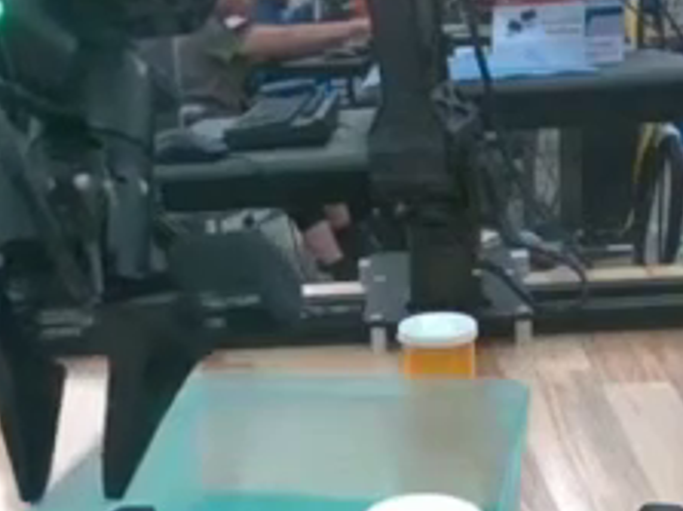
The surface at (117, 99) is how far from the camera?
43.7 cm

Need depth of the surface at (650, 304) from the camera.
76.1 cm

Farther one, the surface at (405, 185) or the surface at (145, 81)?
the surface at (405, 185)

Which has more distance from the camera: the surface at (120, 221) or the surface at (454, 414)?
the surface at (454, 414)

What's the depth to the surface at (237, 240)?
39.4 cm

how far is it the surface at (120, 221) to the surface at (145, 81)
7.2 cm

